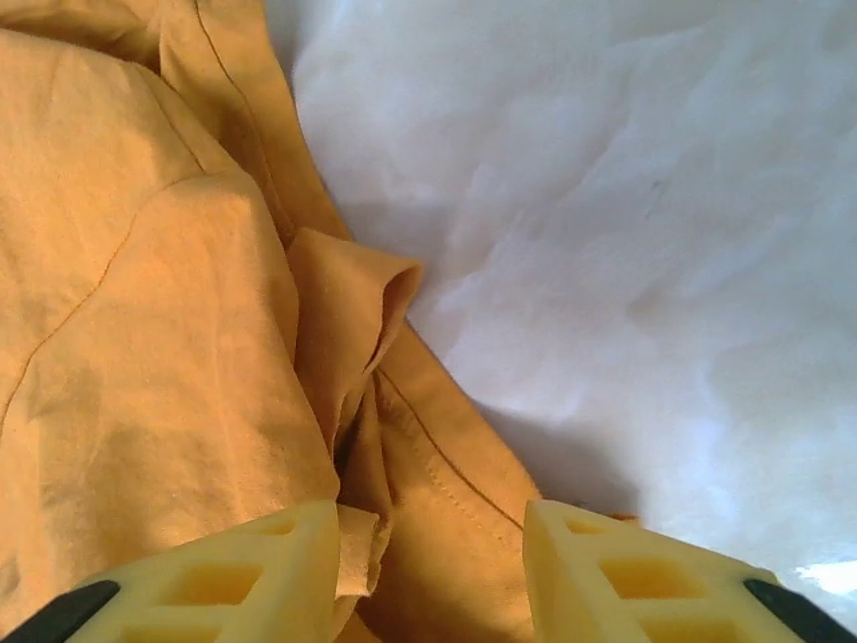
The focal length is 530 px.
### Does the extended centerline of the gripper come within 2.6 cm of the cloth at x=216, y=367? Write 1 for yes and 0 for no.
0

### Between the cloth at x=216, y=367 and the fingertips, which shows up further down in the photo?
The fingertips are further down in the photo.

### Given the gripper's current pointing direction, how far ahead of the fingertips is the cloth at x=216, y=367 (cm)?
4.9 cm in the pointing direction.

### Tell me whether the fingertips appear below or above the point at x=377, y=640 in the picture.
The fingertips appear above the point at x=377, y=640 in the picture.

